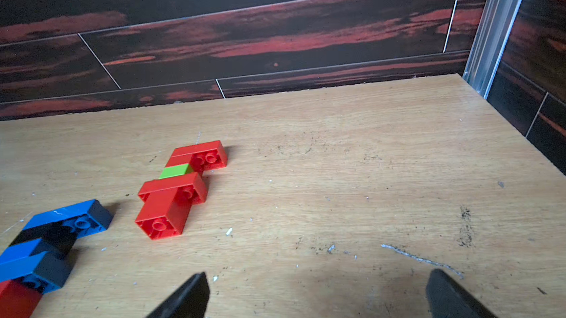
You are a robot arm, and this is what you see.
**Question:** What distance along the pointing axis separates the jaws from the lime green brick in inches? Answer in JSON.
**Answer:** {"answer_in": 6.8}

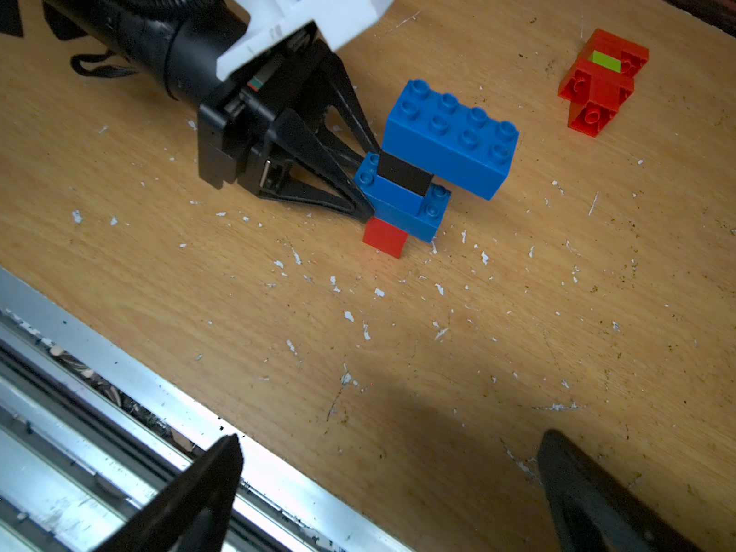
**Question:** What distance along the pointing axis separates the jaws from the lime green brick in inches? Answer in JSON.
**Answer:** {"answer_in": 12.8}

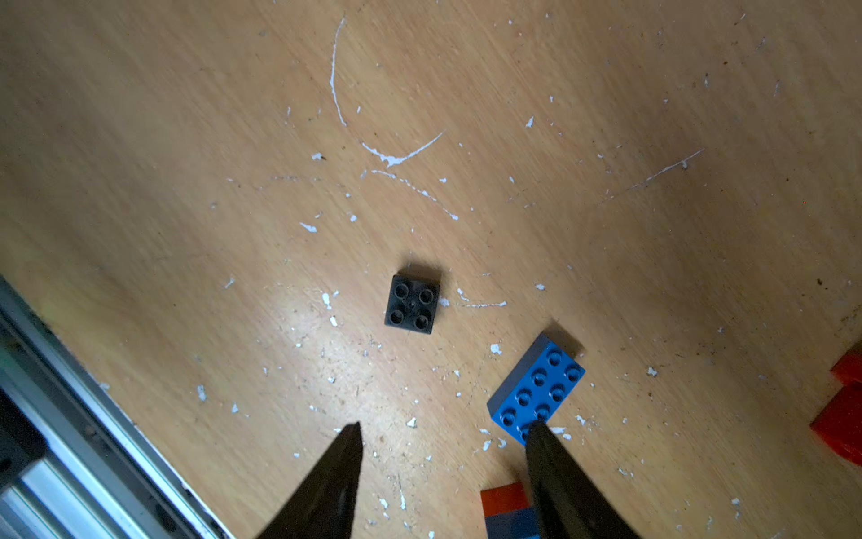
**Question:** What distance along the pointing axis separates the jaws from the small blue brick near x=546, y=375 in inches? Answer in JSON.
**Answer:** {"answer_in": 3.4}

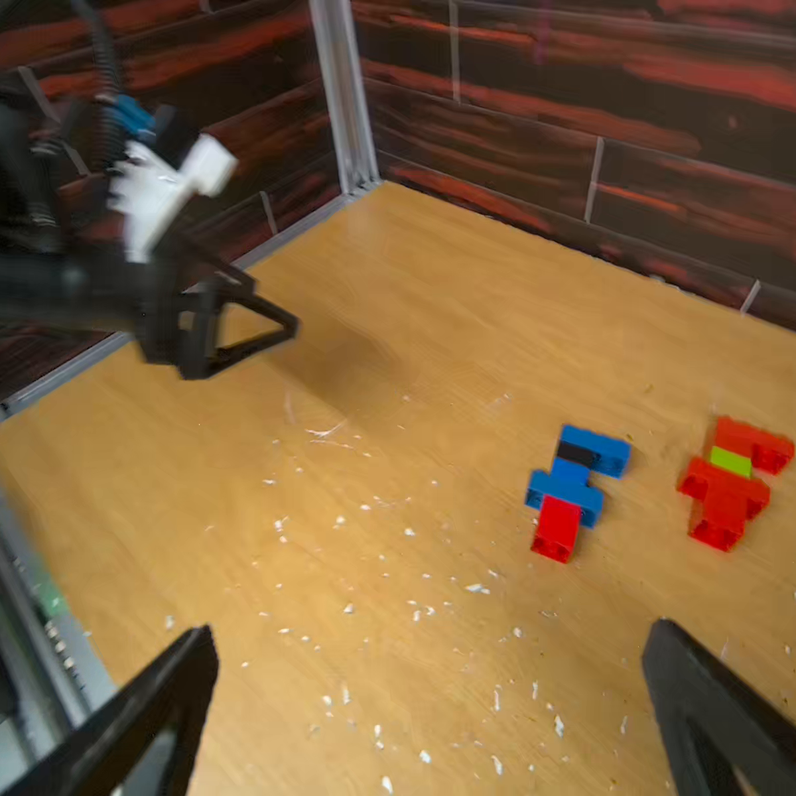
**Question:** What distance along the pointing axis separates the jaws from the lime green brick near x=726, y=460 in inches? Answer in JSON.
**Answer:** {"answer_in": 10.6}

